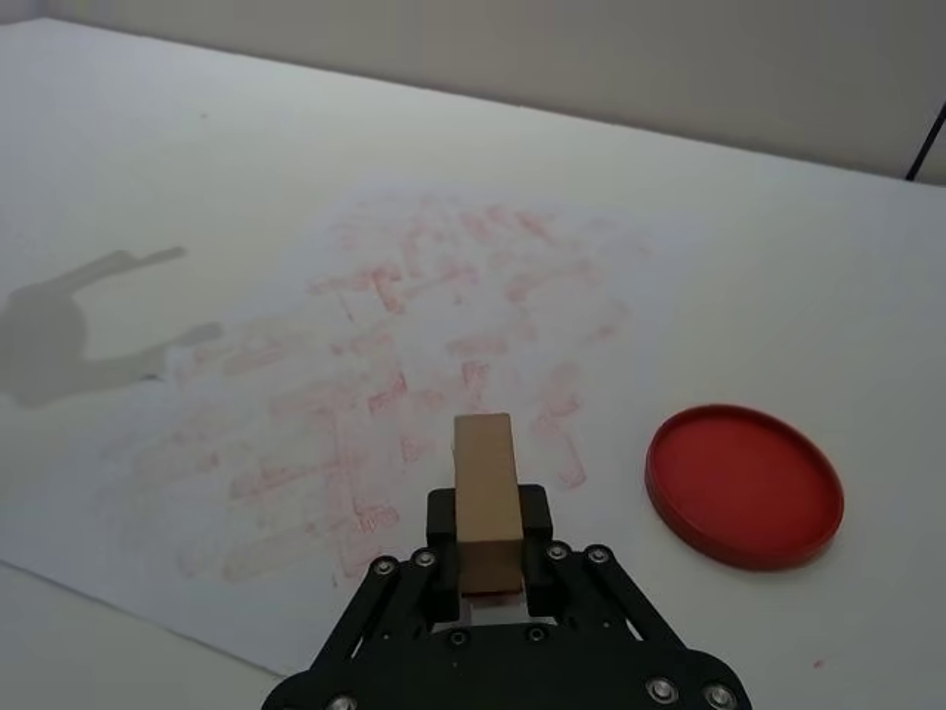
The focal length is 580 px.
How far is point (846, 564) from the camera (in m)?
0.180
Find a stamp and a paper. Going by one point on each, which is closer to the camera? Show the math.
Stamp: at (487, 502), depth ≈ 15.7 cm
Paper: at (371, 385), depth ≈ 24.0 cm
Comparison: 15.7 < 24.0
Answer: stamp
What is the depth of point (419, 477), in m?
0.204
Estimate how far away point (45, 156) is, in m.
0.406
